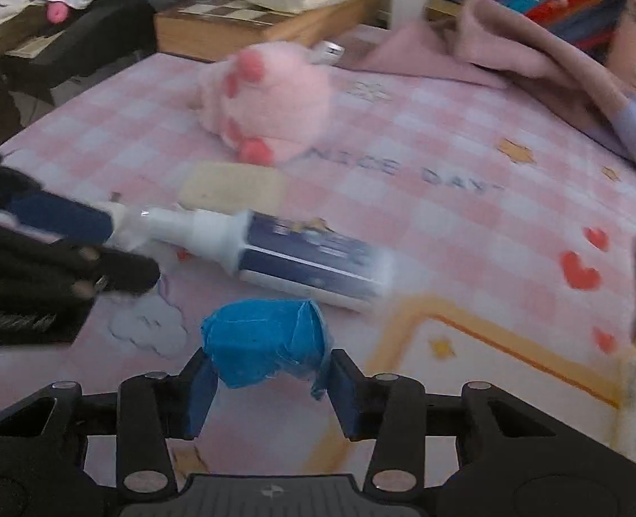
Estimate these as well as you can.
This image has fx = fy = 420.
range to the surface at <248, 50> - 23.0 centimetres
more remote of the surface at <68, 447> and the surface at <343, 125> - the surface at <343, 125>
distant one of the surface at <374, 131>, the surface at <331, 300> - the surface at <374, 131>
